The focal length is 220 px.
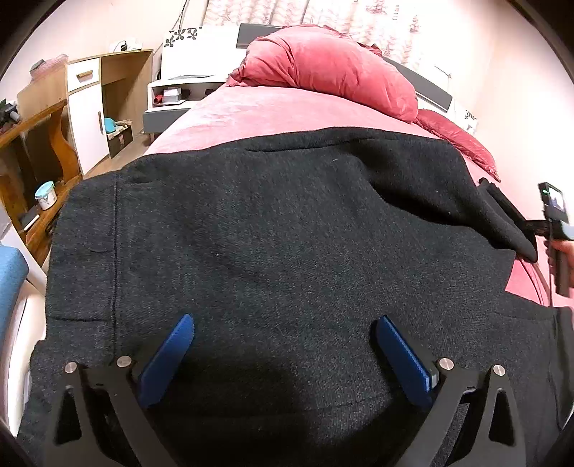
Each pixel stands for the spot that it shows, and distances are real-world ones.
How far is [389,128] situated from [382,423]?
669 mm

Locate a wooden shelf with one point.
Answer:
(43, 144)

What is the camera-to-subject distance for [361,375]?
0.08 m

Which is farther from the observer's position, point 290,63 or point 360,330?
point 290,63

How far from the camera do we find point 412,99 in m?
0.78

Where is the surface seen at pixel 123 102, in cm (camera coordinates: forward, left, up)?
(121.4, 138.8, 125.6)

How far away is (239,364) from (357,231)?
103 millimetres

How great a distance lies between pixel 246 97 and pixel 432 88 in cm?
207.0

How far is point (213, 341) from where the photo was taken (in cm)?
9.1

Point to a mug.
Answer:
(46, 196)

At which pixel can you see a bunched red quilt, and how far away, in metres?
(330, 68), 0.664 metres

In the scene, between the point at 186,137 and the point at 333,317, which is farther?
the point at 186,137

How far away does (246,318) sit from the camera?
0.329 ft

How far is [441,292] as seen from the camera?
0.11m

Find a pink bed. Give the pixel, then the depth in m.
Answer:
(251, 115), 0.337 m

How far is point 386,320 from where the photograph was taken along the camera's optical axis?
9.4 centimetres

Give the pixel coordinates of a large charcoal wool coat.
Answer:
(269,234)

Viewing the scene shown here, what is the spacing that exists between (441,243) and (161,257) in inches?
7.62

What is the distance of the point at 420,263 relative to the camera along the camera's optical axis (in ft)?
0.42

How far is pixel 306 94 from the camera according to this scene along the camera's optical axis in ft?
2.04

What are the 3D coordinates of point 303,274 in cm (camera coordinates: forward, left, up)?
(11.6, -1.0, -1.4)

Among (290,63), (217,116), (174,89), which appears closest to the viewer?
(217,116)

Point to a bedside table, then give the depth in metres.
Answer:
[165, 121], 1.147 metres
